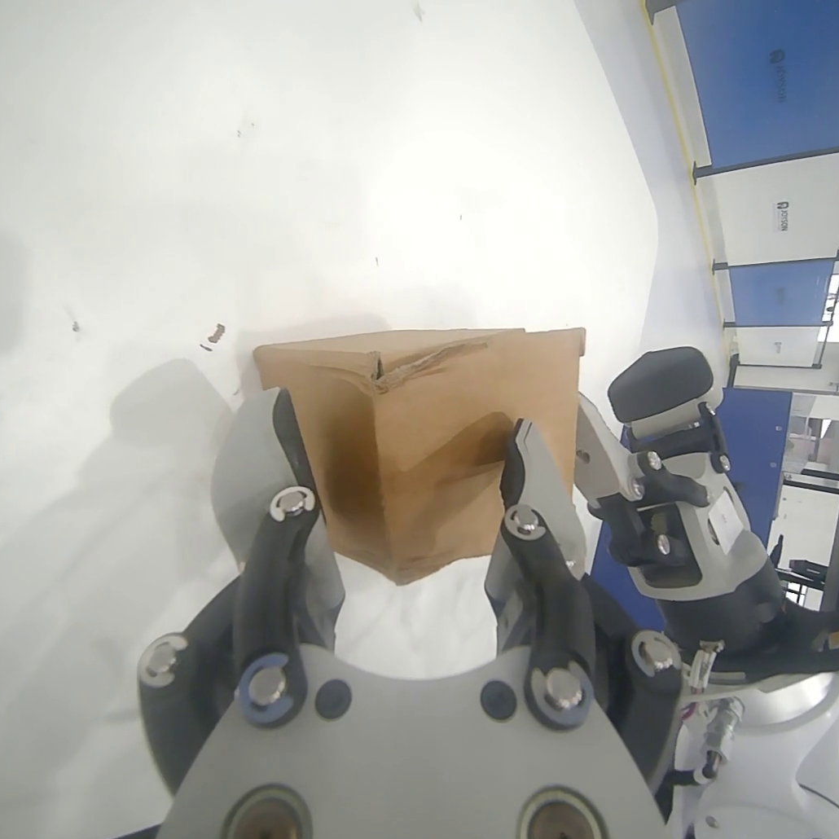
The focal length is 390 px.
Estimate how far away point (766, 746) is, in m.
0.156
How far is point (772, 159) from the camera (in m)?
2.642
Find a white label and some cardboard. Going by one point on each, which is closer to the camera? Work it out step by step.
White label: pixel (723, 518), depth ≈ 17.6 cm
Cardboard: pixel (405, 419), depth ≈ 11.6 cm
Comparison: 11.6 < 17.6
Closer to the camera: cardboard
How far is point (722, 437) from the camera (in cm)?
19.9
